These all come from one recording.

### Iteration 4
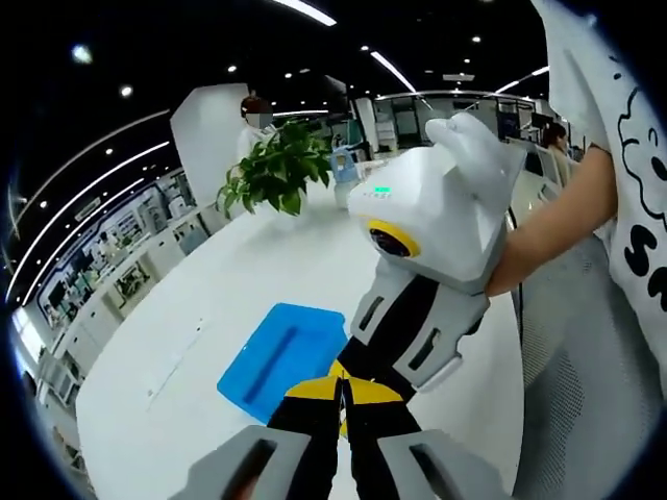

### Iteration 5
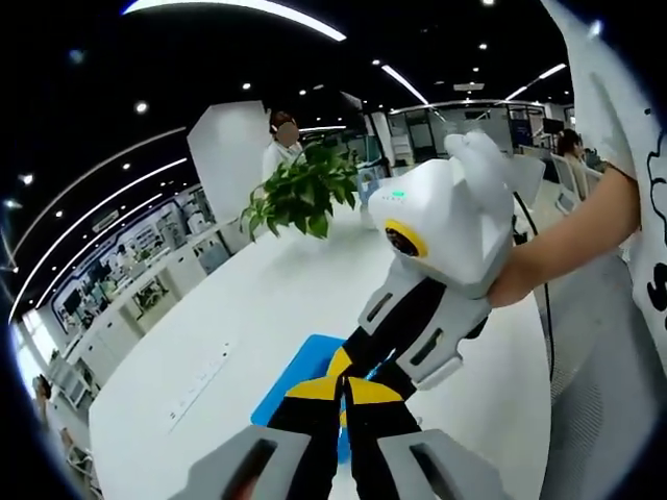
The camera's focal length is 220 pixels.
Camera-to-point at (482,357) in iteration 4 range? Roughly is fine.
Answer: Close to 23 centimetres.
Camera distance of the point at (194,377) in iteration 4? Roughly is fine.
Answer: Around 30 centimetres.
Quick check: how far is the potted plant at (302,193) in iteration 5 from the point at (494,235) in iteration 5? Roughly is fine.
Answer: 52 centimetres
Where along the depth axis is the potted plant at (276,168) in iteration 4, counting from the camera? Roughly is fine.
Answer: Looks like 52 centimetres.
